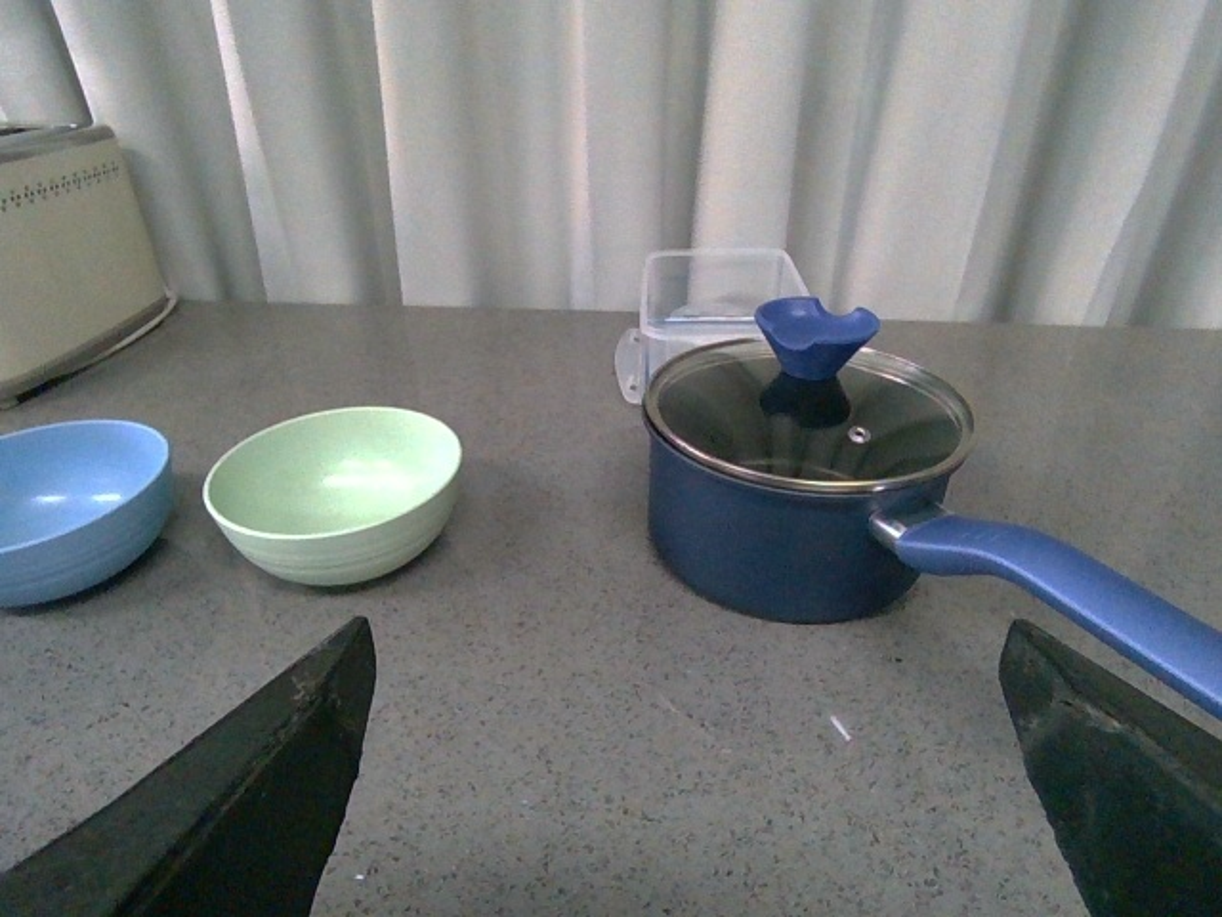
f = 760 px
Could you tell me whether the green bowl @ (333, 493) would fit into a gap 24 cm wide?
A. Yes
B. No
A
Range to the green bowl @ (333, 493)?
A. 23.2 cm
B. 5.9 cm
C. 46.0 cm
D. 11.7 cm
C
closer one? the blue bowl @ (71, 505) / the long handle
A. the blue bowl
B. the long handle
B
